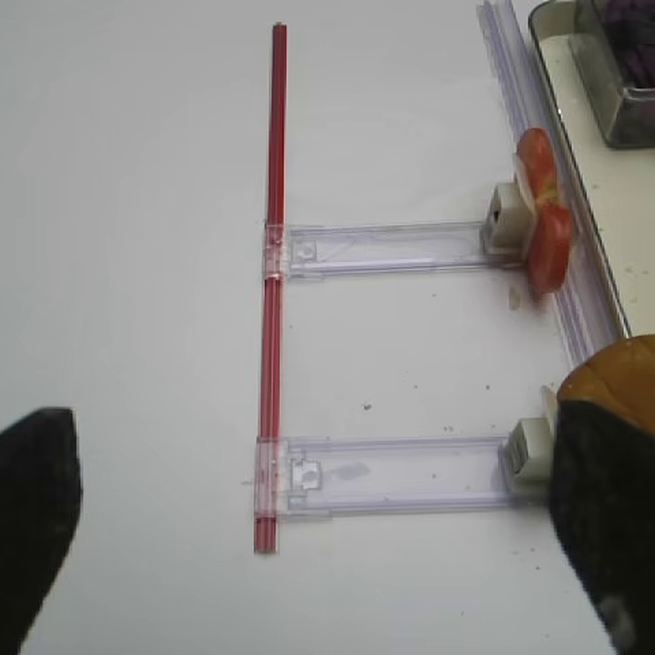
Input: In gripper-forward terms, how far away is the tomato slice at pixel (550, 244) from the tips? (Unit: cm)
Output: approximately 22.0 centimeters
Input: Relative to my gripper, is the tomato slice at pixel (550, 244) on the left or the right?
Output: right
